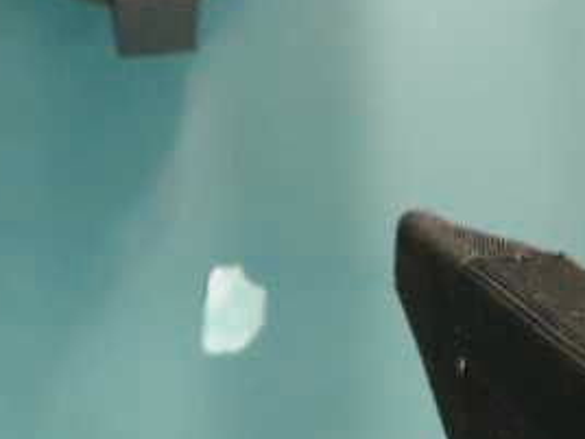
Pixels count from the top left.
Q: Along the viewing direction, how far away is the surface at 402,346? Report lengths in centimeters. Tell me briefly.
A: 28.7 cm from the camera.
Q: Please determine whether the surface at 151,409 is closer to the camera than the surface at 455,311.
A: No.
Q: From where this photo was taken, how far away is the surface at 570,145? Report lengths in centimeters. Tell me briefly.
A: It's 30.4 cm away.
Q: What is the depth value of the surface at 201,66? Report lengths in centimeters. Tell me briefly.
A: Approximately 30.1 cm.
Q: I want to know how far the surface at 487,25 is from the camera. Report lengths in centimeters. Tell me briefly.
A: About 31.1 cm.
Q: Where along the depth axis is the surface at 206,119, counting from the camera? Report lengths in centimeters. Tell me briefly.
A: The surface at 206,119 sits about 29.8 cm away.
